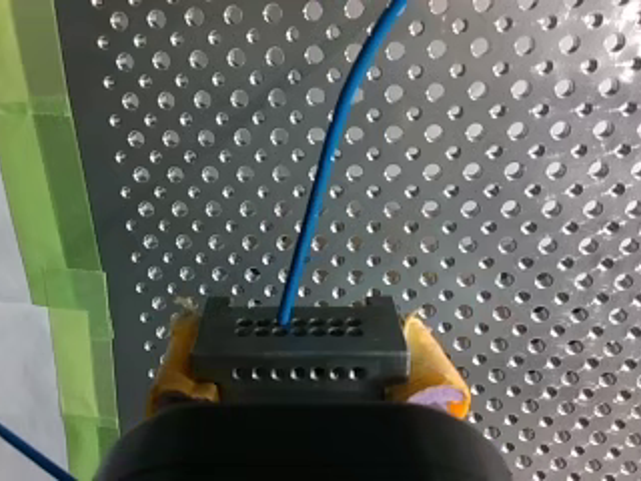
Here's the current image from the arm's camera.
Operator: What is the Euclidean distance between the green tape at 51,201 and the point at 551,403, in inches?
Robot: 12.4
Operator: How much distance separates the camera from the green tape at 51,201, in inches?
Robot: 13.6
Operator: What's the camera's distance to the point at 211,129, in inches?
Robot: 12.7
Operator: From the camera, how far is the point at 249,231, in inches?
Robot: 13.4
Operator: distance camera the point at 99,187
[inches]
Robot: 13.4
